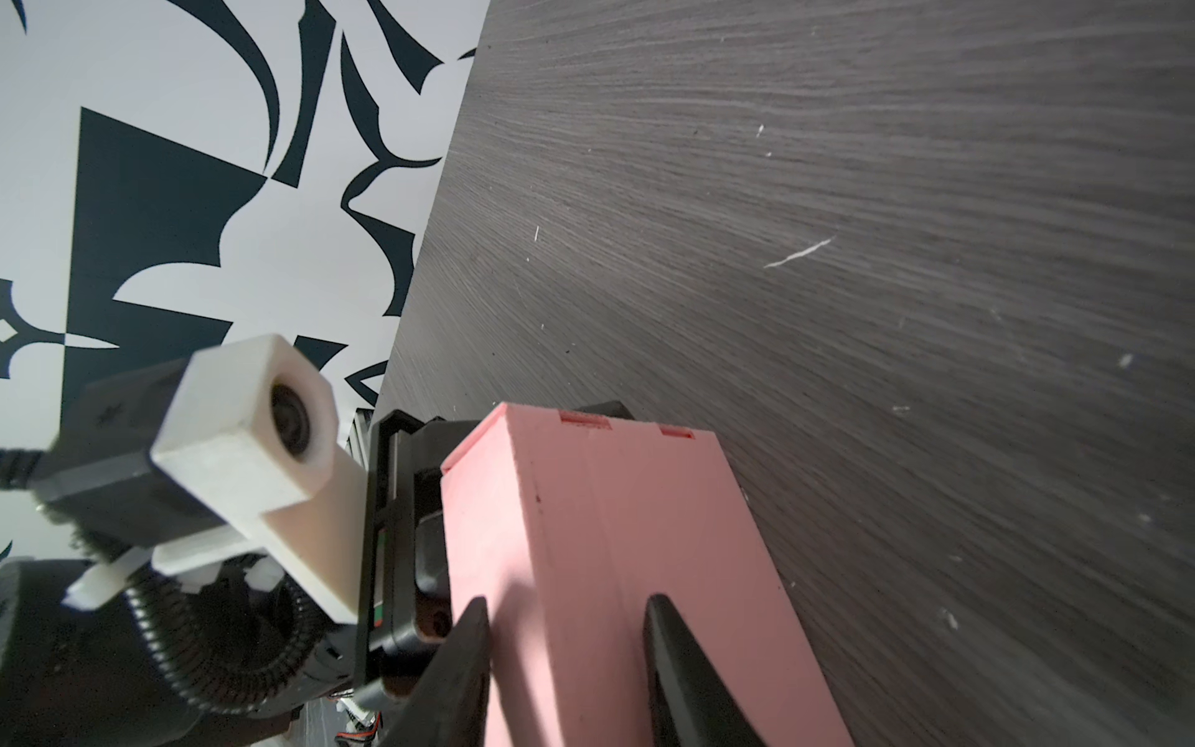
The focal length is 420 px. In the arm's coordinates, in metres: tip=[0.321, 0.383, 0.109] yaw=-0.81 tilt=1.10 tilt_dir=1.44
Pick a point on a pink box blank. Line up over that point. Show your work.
Pink box blank: at (595, 512)
Spot straight below the gripper: (763, 577)
Error right in the image ≈ 0.002 m
Error up in the image ≈ 0.022 m
Image right, in the arm's axes = (cos(yaw), sin(yaw)) = (cos(-0.81), sin(-0.81)) = (0.689, -0.724)
Image up, in the arm's axes = (-sin(yaw), cos(yaw)) = (0.724, 0.689)
Move = error right × image right + error up × image up = 0.002 × (0.689, -0.724) + 0.022 × (0.724, 0.689) = (0.017, 0.014) m
Target = tip + move = (0.321, 0.383) + (0.017, 0.014) = (0.338, 0.397) m
Distance to move = √(0.017² + 0.014²) = 0.022 m
Lined up before moving (within 0.02 m)? 0.022 ≥ 0.02, so no
